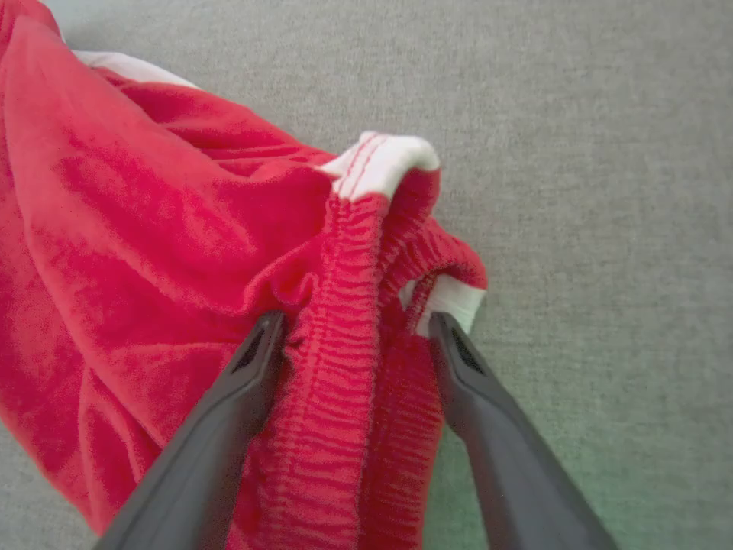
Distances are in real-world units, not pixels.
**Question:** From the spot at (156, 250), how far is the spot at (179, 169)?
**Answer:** 2.6 cm

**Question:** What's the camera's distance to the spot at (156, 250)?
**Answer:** 11.6 cm

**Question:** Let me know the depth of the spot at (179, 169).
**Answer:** 11.7 cm

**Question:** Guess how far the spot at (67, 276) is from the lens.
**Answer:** 11.3 cm

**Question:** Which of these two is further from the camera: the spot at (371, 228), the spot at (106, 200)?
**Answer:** The spot at (106, 200)

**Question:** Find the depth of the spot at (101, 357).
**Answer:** 10.4 cm

